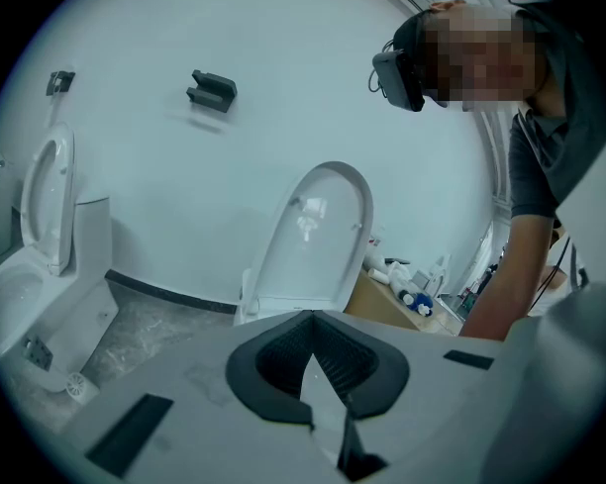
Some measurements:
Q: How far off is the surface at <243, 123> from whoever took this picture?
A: 46.6 centimeters
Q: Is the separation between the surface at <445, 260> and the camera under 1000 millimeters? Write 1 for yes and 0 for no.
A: 0
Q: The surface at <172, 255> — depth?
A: 60.0 centimeters
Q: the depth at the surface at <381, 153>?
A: 66.8 centimeters
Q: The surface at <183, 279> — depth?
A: 65.1 centimeters
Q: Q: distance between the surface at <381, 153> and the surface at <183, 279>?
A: 123.0 centimeters
